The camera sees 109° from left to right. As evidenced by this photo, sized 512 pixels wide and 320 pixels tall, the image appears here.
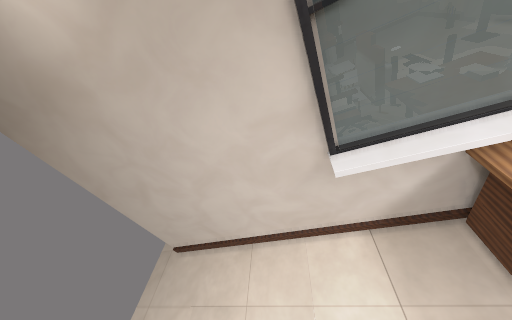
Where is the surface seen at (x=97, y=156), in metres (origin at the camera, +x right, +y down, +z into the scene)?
(-1.219, -0.027, 1.411)

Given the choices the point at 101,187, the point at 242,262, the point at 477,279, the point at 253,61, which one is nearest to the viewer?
the point at 253,61

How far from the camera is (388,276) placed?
4.648 feet

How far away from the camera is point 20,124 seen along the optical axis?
4.153ft

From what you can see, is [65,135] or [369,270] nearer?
[65,135]

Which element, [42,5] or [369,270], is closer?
[42,5]

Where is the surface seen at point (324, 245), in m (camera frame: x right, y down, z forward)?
(0.659, 0.822, 1.765)

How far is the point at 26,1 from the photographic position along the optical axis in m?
0.809

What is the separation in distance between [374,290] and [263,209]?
103.1 centimetres

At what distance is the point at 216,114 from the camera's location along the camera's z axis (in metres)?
1.096

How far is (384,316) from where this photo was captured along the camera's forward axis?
4.181 feet

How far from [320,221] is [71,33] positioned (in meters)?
2.099

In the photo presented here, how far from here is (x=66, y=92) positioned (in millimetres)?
1080

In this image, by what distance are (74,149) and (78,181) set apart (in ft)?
1.421

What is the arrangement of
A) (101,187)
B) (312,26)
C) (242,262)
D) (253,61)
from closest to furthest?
(312,26), (253,61), (101,187), (242,262)

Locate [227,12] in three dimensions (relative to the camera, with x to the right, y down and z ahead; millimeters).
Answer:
(-121, -625, 778)

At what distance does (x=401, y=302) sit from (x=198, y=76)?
1983 millimetres

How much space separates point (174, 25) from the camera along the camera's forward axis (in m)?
0.823

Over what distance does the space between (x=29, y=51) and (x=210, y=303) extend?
2.264 m

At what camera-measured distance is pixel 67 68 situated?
98.7 centimetres

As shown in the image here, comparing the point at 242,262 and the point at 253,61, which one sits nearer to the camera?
the point at 253,61

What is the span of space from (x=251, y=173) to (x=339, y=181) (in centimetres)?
66.4

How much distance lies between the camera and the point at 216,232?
2.052m
